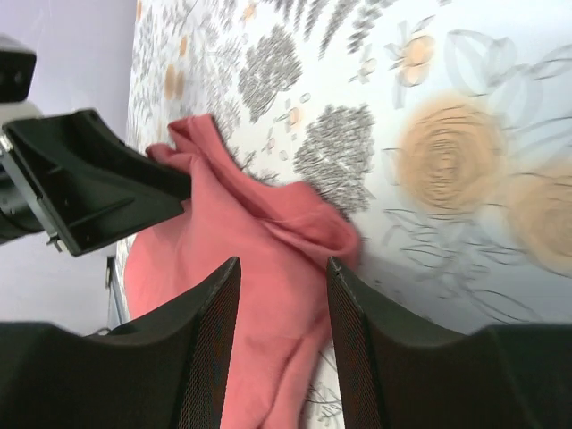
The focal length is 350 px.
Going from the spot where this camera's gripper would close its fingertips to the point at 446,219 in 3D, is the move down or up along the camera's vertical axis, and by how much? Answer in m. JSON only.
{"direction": "up", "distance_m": 0.019}

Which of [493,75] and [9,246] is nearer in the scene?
[493,75]

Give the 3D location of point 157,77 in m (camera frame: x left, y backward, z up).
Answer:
(0.162, -0.440, 0.178)

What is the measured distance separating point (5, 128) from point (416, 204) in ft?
0.843

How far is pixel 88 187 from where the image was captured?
253 mm

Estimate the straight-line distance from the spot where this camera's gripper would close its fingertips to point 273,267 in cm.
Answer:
3.1

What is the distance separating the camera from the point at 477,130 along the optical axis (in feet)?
0.366

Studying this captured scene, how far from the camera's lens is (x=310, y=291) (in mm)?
167

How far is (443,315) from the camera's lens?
0.402ft

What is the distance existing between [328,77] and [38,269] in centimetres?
80.3

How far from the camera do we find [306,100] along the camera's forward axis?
7.31 inches

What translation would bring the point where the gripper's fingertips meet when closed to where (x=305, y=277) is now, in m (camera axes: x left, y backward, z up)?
(-0.010, -0.020, -0.009)

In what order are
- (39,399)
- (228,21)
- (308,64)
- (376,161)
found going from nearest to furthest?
(39,399)
(376,161)
(308,64)
(228,21)

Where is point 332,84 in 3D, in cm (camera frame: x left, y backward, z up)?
(-2.2, -16.9, 6.5)

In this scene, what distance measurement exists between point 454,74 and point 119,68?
64.7cm

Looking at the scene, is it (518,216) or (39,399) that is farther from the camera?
(518,216)

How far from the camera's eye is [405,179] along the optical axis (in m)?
0.135

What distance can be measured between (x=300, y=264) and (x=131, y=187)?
0.153 m

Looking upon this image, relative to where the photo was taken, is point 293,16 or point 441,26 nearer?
point 441,26

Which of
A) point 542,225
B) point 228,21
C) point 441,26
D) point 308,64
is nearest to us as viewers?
point 542,225

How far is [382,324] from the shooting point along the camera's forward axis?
3.02 inches

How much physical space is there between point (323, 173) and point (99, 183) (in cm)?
17.2

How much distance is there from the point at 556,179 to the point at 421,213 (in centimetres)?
4.3

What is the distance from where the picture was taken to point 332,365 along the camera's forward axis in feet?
0.564

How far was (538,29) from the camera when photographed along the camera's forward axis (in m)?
0.097

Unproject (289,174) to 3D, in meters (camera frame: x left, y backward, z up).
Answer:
(-0.002, -0.201, 0.025)

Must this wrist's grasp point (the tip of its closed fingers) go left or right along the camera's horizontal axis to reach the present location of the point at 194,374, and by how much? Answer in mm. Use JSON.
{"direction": "left", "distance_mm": 18}
